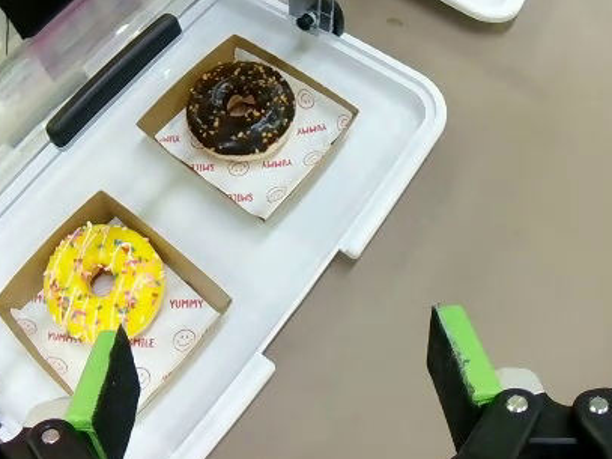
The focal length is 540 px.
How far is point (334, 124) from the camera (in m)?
0.47
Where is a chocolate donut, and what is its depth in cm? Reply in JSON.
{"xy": [241, 109], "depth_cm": 44.8}
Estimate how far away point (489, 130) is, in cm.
47.9
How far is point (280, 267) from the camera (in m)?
0.42
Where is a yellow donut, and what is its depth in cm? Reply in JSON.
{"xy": [96, 249], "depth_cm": 39.5}
